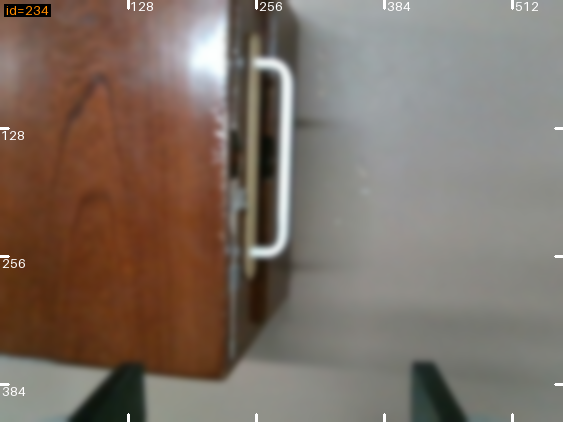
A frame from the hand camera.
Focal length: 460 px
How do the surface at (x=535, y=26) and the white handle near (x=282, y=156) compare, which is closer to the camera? white handle near (x=282, y=156)
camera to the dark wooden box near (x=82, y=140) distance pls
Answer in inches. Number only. 13.9
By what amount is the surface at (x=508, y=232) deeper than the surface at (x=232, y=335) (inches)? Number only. 5.3
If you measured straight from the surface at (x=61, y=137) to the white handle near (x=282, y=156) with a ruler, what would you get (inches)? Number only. 6.7
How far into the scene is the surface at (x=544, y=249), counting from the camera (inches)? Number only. 19.1
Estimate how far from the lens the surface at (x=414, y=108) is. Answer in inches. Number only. 19.6
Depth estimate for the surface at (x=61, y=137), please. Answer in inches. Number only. 14.1
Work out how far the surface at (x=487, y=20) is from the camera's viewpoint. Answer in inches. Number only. 18.6
